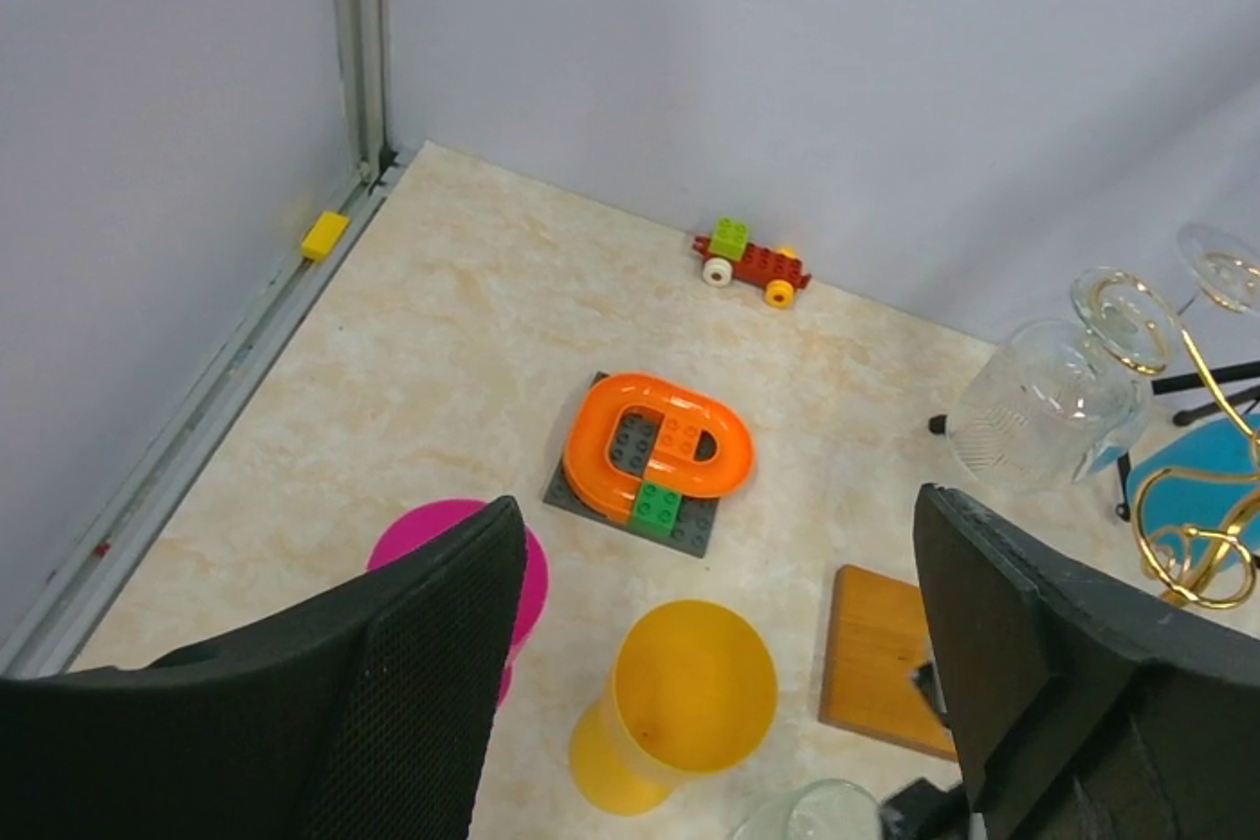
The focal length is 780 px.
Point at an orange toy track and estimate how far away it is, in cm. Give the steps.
Pixel: (640, 393)
Endpoints: (573, 427), (737, 488)
Apparent size = √((737 - 573)² + (488 - 427)²) = 175 px
Actual size ≈ 13.4 cm
Distance from the camera = focal length × actual size / apparent size = 780 × 13.4 / 175 = 59.7 cm
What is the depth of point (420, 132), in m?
0.744
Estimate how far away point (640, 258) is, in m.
0.754
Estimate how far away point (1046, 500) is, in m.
0.742
